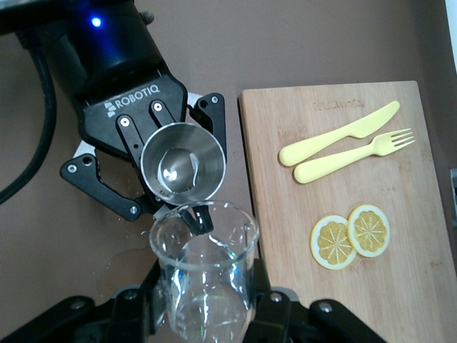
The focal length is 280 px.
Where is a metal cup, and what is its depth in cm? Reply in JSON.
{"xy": [183, 157], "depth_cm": 17.8}
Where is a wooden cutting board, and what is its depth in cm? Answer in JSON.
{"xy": [400, 291], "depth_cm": 31.8}
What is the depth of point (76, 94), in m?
0.16
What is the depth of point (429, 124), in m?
0.37
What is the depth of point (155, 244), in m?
0.13
